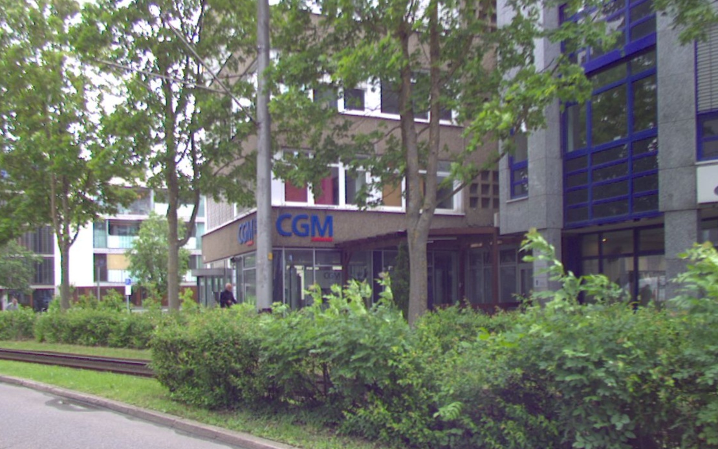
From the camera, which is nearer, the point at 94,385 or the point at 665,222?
the point at 94,385

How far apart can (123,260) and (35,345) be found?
24880mm

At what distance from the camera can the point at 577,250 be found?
19.5 meters

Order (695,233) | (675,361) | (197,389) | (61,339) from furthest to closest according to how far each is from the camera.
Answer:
(61,339), (695,233), (197,389), (675,361)

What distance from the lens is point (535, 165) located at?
1750 centimetres

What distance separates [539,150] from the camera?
17.3 metres

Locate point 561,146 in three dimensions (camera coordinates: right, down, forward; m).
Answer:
(5.30, -1.96, 17.38)

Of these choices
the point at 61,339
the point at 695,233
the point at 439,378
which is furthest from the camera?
the point at 61,339

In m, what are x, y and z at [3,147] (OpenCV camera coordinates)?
(-12.70, -2.66, 23.02)

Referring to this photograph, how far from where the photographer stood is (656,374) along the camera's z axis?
14.9 feet

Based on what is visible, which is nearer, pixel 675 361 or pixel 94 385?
pixel 675 361

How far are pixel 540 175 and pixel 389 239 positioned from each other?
4528 mm

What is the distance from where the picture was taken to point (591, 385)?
4672 mm

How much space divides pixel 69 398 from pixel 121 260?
44399 millimetres

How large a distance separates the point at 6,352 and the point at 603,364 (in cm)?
2065

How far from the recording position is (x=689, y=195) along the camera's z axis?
13504 mm

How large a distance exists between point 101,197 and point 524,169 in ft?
54.0

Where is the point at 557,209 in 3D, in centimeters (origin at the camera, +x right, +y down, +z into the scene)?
(519, -36, 1716)

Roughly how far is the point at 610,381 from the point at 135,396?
7.20 m

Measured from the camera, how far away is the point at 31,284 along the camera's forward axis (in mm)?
55494

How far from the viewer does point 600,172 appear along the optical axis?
53.3 ft

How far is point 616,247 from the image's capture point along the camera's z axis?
20121 mm

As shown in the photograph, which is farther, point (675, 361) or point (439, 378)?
point (439, 378)
